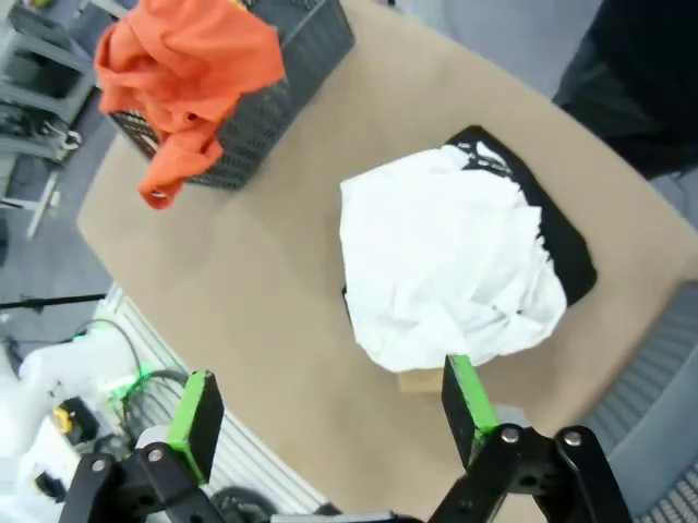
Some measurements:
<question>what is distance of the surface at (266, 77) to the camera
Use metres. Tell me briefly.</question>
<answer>The surface at (266, 77) has a depth from the camera of 0.36 m.</answer>
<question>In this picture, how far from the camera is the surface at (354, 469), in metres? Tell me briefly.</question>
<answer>The estimated depth of the surface at (354, 469) from the camera is 0.49 m.</answer>
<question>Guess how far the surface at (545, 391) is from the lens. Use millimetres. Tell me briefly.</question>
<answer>The surface at (545, 391) appears at a camera distance of 422 mm.</answer>
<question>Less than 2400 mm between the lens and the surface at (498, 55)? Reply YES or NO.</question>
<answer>YES</answer>
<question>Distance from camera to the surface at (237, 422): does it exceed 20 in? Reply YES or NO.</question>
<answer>YES</answer>
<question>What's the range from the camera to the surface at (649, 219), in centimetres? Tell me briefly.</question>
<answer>The range from the camera to the surface at (649, 219) is 38 cm.</answer>
